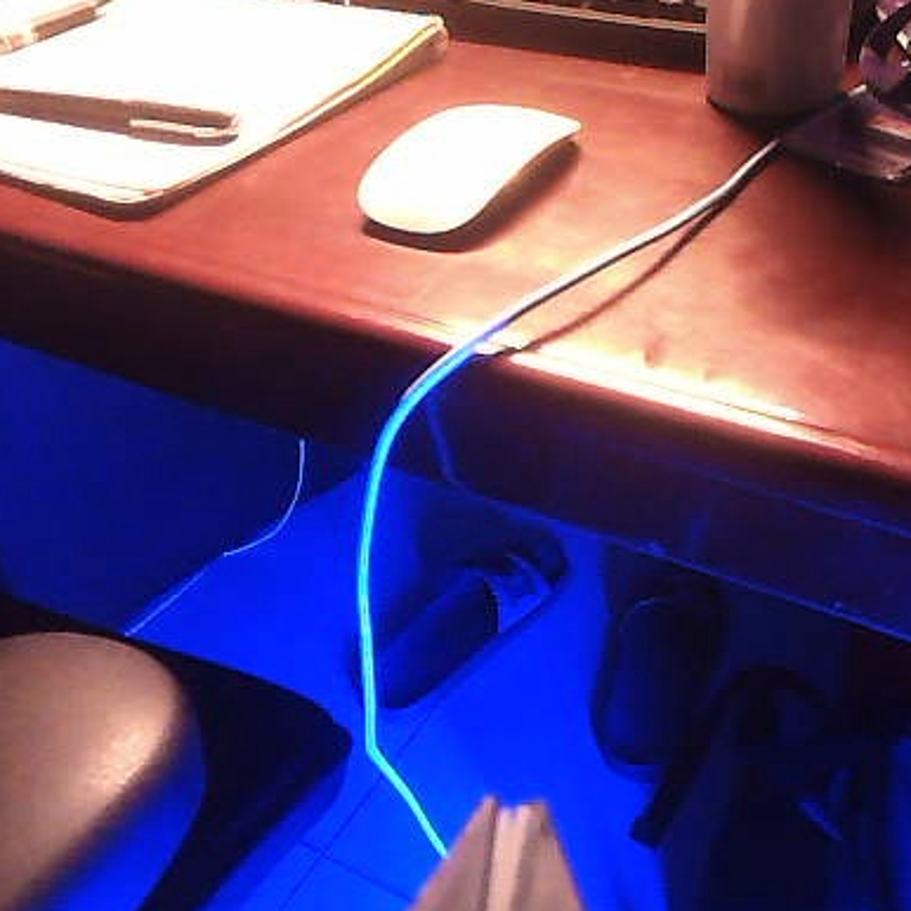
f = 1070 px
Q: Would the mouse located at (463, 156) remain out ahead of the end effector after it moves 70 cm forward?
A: Nope.
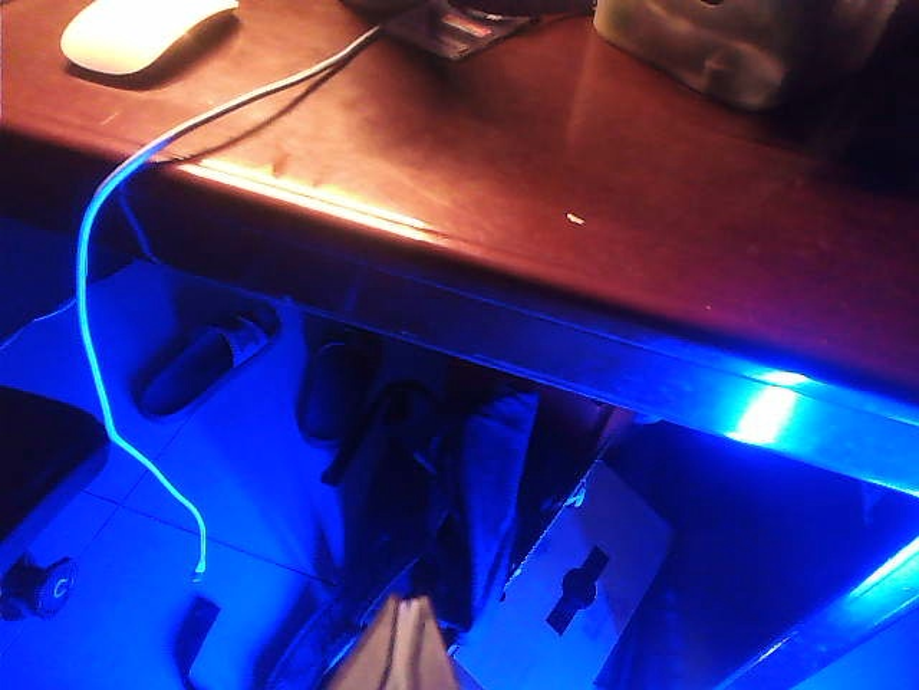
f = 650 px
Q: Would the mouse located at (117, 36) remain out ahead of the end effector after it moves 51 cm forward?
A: Nope.
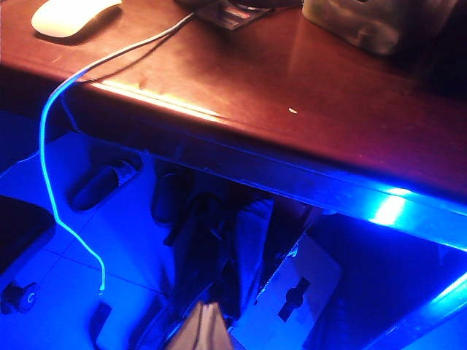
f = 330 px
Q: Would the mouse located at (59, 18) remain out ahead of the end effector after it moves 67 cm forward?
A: Nope.
